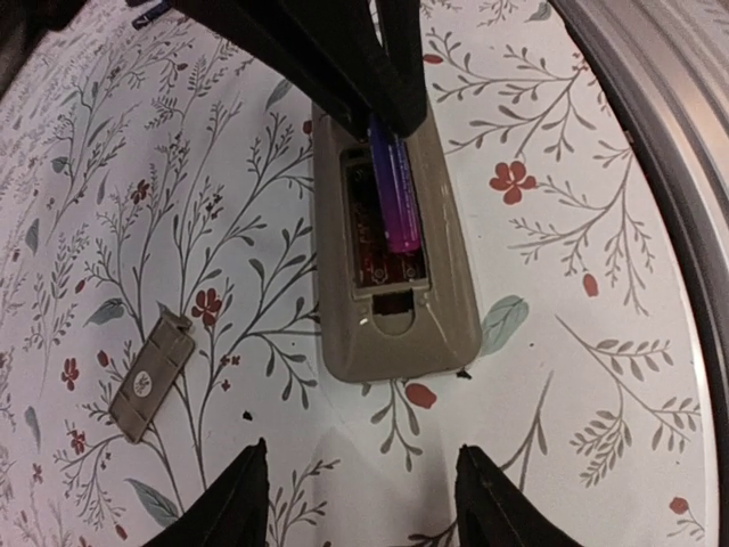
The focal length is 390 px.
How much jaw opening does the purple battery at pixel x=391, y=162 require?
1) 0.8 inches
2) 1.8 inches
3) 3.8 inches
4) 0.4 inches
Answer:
4
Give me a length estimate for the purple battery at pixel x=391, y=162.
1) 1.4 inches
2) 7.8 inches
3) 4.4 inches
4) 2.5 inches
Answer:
1
